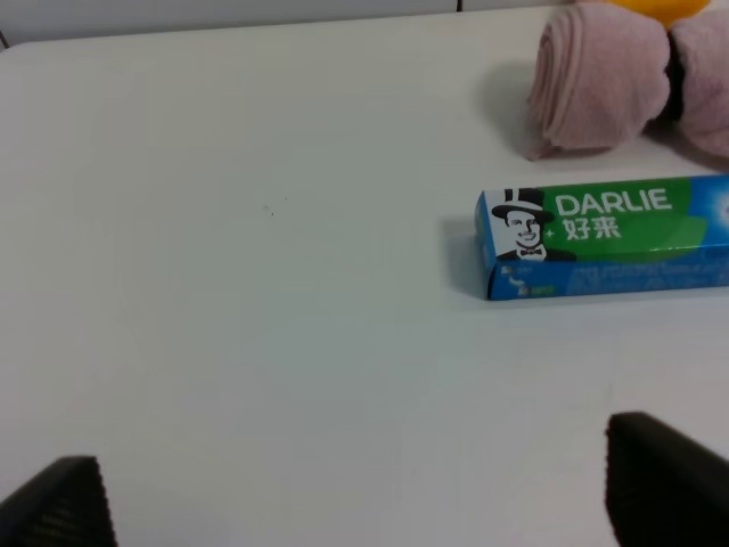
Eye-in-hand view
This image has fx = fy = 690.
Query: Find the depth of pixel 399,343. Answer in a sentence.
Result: The range from the camera to pixel 399,343 is 43.2 cm.
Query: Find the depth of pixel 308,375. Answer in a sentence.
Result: The range from the camera to pixel 308,375 is 41.7 cm.
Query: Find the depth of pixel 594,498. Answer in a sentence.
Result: The range from the camera to pixel 594,498 is 37.4 cm.
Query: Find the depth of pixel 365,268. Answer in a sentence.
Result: The range from the camera to pixel 365,268 is 46.8 cm.
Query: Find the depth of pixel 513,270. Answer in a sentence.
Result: The range from the camera to pixel 513,270 is 42.3 cm.
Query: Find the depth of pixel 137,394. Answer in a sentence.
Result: The range from the camera to pixel 137,394 is 40.8 cm.
